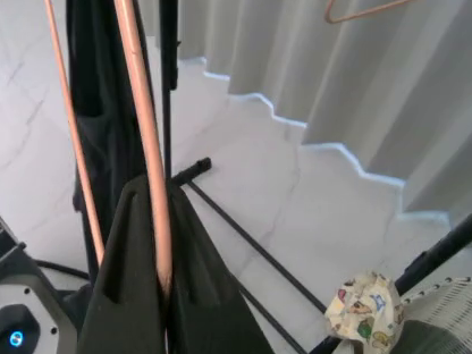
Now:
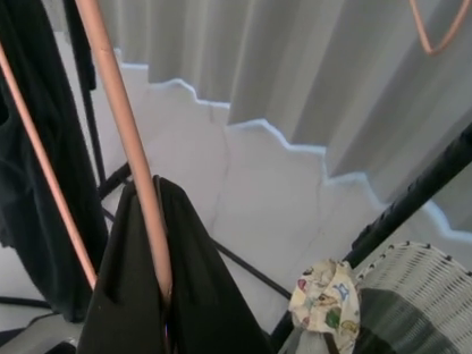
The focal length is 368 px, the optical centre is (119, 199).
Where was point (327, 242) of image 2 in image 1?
[388, 276]
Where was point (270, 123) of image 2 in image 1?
[347, 148]
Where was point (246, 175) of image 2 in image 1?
[312, 196]
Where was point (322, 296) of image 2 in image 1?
[357, 304]
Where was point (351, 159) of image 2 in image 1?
[429, 196]
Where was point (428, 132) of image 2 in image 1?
out of view
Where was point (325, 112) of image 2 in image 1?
[408, 144]
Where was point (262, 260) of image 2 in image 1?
[313, 281]
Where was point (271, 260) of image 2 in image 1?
[323, 283]
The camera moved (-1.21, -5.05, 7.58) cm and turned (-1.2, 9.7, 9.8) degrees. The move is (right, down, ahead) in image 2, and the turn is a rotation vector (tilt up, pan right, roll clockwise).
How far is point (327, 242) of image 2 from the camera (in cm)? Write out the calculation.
Same point in image 1: (388, 276)
Lens distortion: too large to triangulate
Depth ≈ 114.1 cm
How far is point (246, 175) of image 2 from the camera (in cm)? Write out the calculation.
Same point in image 1: (312, 196)
Lens distortion: small
With the camera's turn undone = (312, 196) rotated by (1.2, -9.7, -9.8) degrees = (235, 163)
Parallax in y = 163 - 175 = -12 px
Pixels from centre = 163 - 199 = -36 px
Depth = (focal length · move down - pixels from centre · move ahead) / parallax = (368 · (-5.05) - (-36) · 7.58) / (-12) = (-1858.4 - (-272.88)) / (-12) = -1585.52 / (-12) = 132.1 cm
